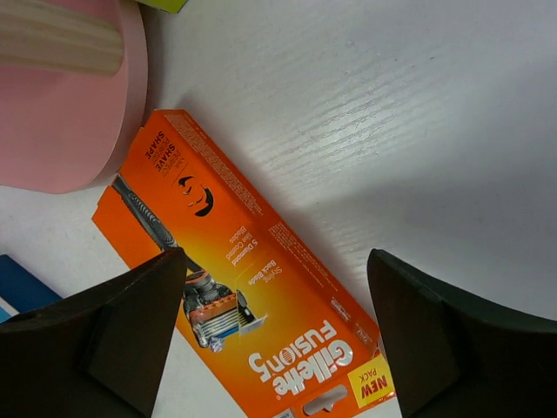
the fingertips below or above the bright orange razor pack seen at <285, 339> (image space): above
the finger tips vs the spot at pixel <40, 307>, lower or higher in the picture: higher
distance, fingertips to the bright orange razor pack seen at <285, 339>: 64 mm
